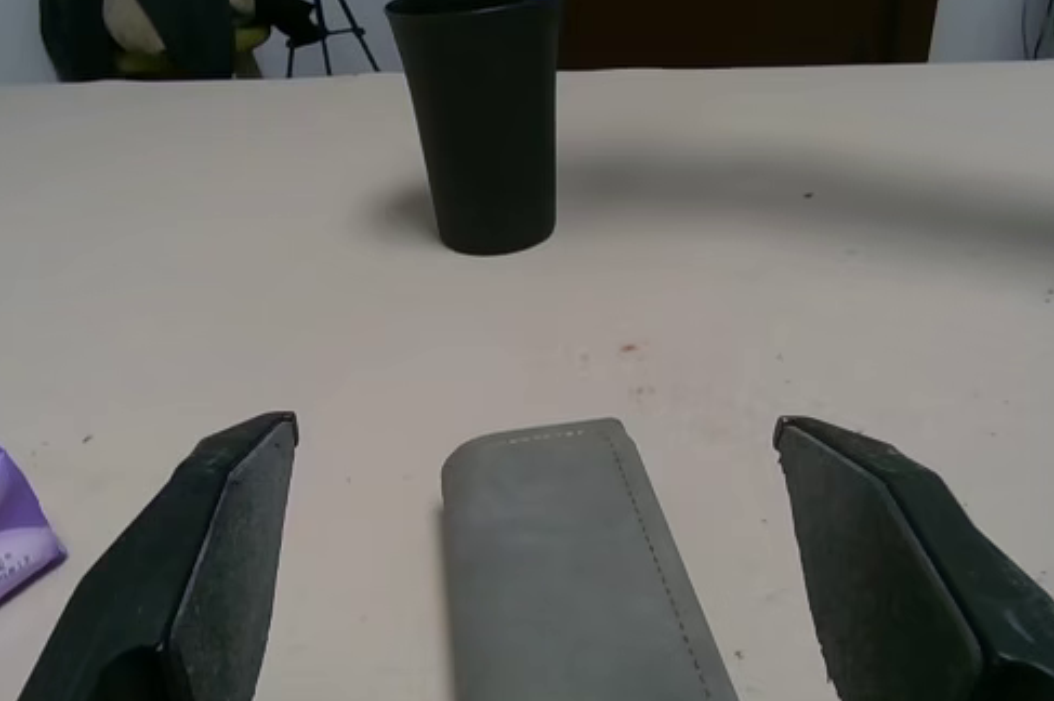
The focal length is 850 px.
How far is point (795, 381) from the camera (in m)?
0.298
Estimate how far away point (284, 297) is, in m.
0.404
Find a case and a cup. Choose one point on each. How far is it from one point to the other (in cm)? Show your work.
Case: pixel (596, 585), depth ≈ 19.7 cm
Cup: pixel (481, 111), depth ≈ 37.2 cm
Offset in the image plane ≈ 16.1 cm
Depth offset = 37.2 − 19.7 = 17.5 cm
Total distance = √(offset in the image plane² + depth offset²) = √(16.1² + 17.5²) = 23.8 cm
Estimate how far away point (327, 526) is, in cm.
26.4
